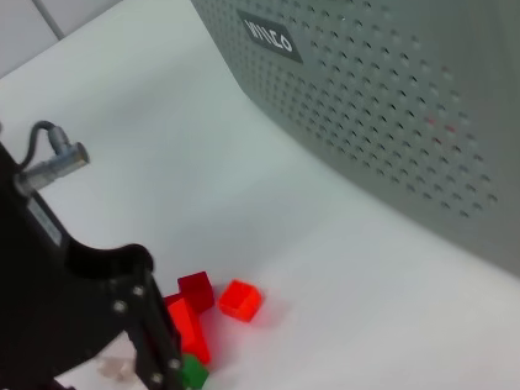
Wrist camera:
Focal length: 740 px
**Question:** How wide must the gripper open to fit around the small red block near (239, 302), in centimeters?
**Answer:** Roughly 1.8 cm.

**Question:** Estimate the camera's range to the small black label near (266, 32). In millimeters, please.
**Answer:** Roughly 358 mm.

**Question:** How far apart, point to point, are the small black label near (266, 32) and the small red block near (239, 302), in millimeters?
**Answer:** Roughly 131 mm.

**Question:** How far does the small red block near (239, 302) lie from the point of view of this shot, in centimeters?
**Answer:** Roughly 36.3 cm.

